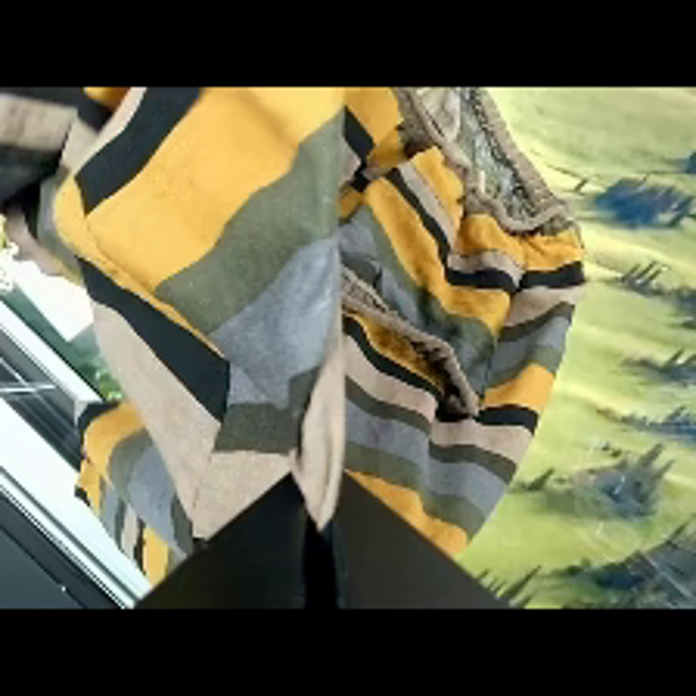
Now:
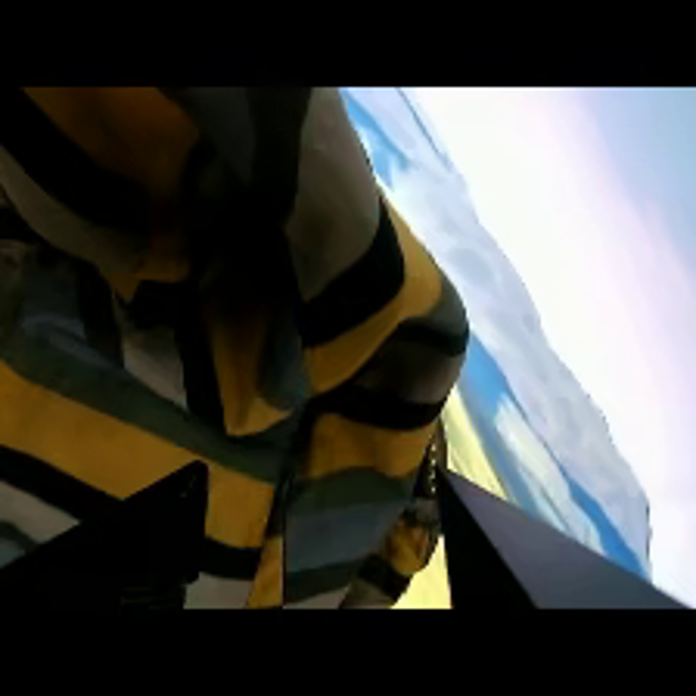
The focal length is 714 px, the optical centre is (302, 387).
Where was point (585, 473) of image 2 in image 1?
out of view
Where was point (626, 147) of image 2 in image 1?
out of view
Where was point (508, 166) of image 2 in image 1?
out of view
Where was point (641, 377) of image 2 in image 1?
out of view
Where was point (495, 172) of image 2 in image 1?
out of view
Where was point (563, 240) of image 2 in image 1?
out of view
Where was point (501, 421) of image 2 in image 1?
out of view
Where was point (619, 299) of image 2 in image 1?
out of view
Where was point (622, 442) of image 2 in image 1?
out of view
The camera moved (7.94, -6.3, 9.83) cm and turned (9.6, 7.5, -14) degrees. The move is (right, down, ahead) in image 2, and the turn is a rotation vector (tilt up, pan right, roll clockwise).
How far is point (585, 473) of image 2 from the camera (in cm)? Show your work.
In image 1: out of view, so can't triangulate
Estimated depth ≈ 44.0 cm
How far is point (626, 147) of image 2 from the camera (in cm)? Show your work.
In image 1: out of view, so can't triangulate
Estimated depth ≈ 47.4 cm
